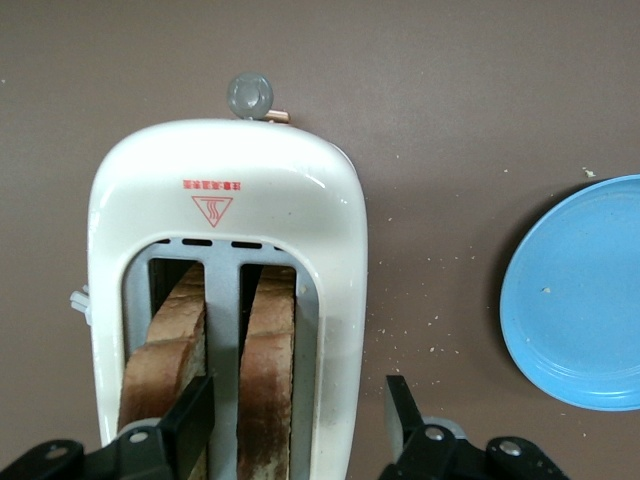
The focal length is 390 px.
Prompt: What's the distance from the claw tips to the blue plate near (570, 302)? Reply in plain English.
Response: I estimate 27.3 centimeters.

Prompt: How far across, left or right, is the bread slice near (267, 355) from the jaws? Reply in plain English.
Response: Around 1.0 centimeters left.

Prompt: vertical distance from gripper axis to the bread slice near (267, 355) (tool frame)? Reply in plain English.
Response: That's 2.4 centimeters up, gripper frame.

